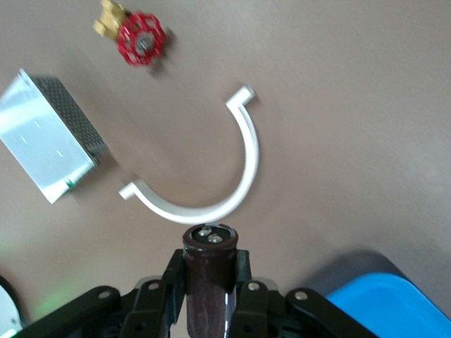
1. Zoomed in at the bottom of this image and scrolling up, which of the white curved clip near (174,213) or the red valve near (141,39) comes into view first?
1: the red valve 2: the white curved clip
2
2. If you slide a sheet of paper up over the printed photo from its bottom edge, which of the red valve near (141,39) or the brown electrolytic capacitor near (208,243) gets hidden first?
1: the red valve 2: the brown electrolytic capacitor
2
